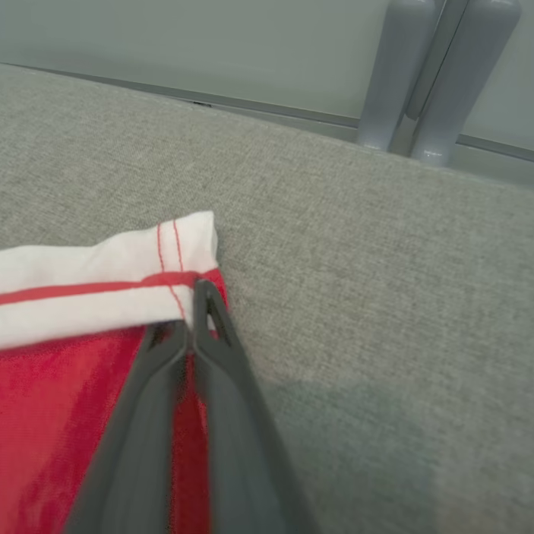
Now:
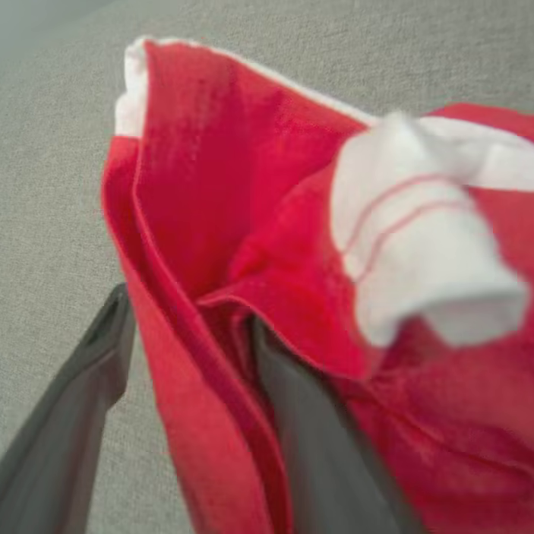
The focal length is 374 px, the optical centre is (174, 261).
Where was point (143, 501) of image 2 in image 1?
out of view
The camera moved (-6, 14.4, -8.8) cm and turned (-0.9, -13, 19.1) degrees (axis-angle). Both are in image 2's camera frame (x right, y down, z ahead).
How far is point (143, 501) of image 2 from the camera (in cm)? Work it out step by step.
In image 1: out of view, so can't triangulate
Depth ≈ 17.0 cm
